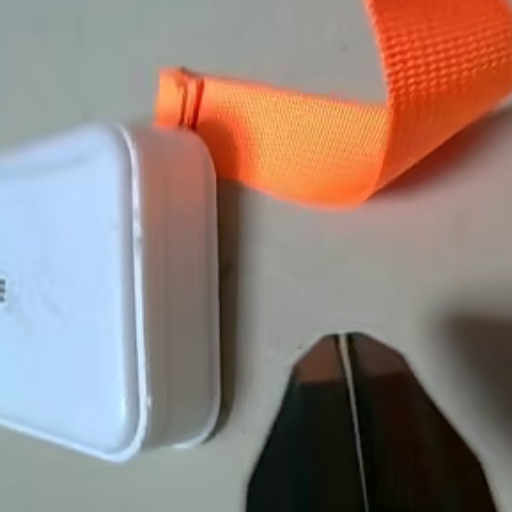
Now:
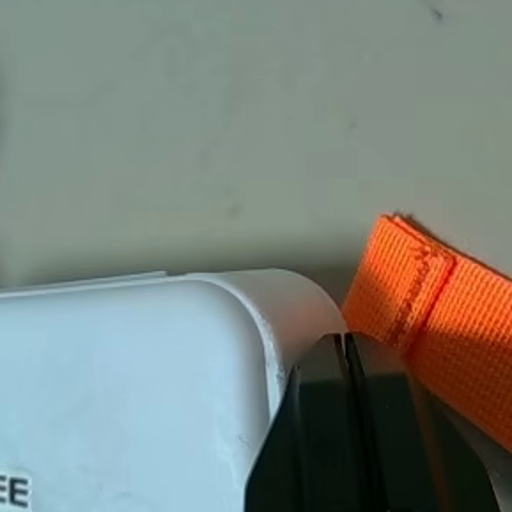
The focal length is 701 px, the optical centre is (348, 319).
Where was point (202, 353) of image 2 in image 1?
[92, 157]
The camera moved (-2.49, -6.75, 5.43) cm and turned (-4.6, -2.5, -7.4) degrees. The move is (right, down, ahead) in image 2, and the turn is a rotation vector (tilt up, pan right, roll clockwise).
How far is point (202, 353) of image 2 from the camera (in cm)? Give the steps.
Match in image 1: (92, 157)
Lens distortion: small
Corrected for the turn = (92, 157) rotated by (4.6, 2.5, 7.4) degrees = (147, 69)
Shift in y = 69 - 353 = -284 px
Pixels from centre = 69 - 319 = -250 px
Depth = (focal length × move down - pixels from centre × move ahead) / shift = (701 × (-6.75) - (-250) × 5.43) / (-284) = (-4731.75 - (-1357.5)) / (-284) = -3374.25 / (-284) = 11.9 cm
